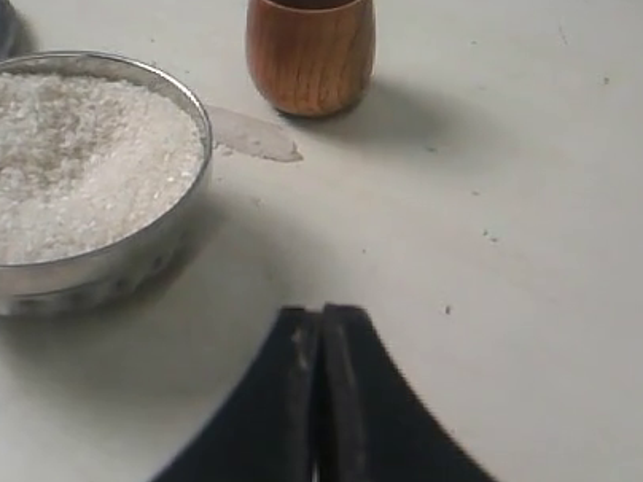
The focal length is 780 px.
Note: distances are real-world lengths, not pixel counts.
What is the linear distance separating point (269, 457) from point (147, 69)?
1.057 ft

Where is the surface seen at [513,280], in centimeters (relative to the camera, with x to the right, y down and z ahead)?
(9.3, 1.9, 38.3)

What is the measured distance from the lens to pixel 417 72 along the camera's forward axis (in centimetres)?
49.7

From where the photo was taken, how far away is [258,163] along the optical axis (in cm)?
42.9

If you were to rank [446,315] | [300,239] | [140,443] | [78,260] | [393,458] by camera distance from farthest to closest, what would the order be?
1. [300,239]
2. [446,315]
3. [140,443]
4. [78,260]
5. [393,458]

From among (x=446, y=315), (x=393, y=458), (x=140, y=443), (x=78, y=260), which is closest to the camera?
(x=393, y=458)

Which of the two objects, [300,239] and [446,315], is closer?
[446,315]

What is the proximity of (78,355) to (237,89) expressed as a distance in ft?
0.651

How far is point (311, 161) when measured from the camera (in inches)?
17.04

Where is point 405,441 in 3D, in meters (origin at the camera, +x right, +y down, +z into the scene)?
(0.008, 0.020, 0.082)

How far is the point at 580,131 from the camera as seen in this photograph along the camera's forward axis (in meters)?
0.464

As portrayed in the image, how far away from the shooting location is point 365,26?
417 millimetres

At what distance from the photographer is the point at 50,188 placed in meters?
0.347

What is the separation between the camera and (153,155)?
349mm

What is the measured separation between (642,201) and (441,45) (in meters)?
0.172

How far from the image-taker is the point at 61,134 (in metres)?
0.365

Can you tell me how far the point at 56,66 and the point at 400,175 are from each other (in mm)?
187

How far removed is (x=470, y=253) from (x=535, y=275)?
3.3 centimetres

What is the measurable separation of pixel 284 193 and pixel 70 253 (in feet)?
0.451

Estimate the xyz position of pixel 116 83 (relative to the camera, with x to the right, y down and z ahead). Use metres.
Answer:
(-0.101, -0.077, 0.381)

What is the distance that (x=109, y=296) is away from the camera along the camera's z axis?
1.071 feet

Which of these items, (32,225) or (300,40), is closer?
(32,225)
